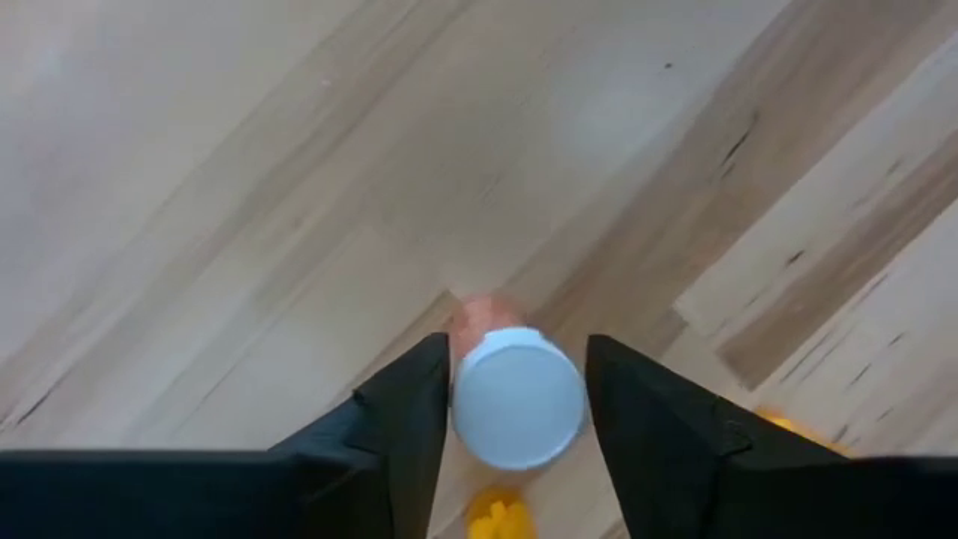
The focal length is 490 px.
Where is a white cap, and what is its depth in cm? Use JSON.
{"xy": [520, 388], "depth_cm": 8.5}
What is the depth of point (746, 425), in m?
0.065
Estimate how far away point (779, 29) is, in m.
0.150
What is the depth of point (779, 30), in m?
0.150
